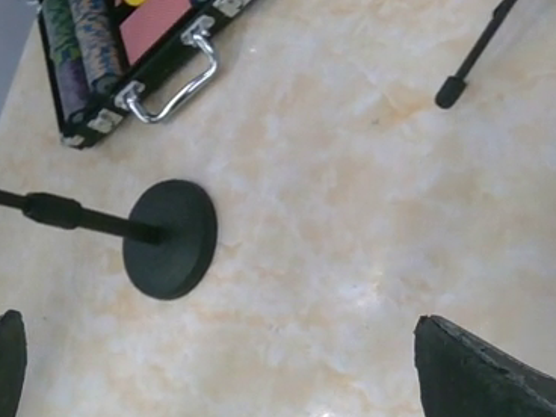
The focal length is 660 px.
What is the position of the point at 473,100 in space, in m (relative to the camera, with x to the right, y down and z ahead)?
(0.130, -0.072, 0.450)

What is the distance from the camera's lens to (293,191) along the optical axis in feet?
1.718

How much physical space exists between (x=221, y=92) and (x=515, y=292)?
1.042ft

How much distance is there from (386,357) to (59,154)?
1.520 ft

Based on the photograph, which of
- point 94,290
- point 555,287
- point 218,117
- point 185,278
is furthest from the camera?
point 94,290

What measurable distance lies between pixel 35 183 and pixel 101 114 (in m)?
0.171

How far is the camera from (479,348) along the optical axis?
4.63 inches

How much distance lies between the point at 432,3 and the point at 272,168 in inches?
6.81

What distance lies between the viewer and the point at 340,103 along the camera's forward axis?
516 mm

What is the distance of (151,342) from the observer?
23.00 inches

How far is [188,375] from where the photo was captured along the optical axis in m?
0.549

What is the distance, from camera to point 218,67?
60.4cm

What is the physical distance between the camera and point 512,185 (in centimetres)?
42.1

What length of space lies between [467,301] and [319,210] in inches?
5.31

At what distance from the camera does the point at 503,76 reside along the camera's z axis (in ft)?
1.448

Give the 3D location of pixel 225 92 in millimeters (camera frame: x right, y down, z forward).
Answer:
(-48, -104, 596)

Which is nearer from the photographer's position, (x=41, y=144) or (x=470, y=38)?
(x=470, y=38)

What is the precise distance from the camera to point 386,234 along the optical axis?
46.7cm

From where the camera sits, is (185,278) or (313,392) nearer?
(313,392)

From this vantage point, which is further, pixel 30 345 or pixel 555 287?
pixel 30 345

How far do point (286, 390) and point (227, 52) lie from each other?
308mm

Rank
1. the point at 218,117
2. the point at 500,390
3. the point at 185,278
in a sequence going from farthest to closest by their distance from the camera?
the point at 218,117 > the point at 185,278 > the point at 500,390

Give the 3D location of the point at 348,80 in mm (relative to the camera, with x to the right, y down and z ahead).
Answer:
(53, -99, 517)
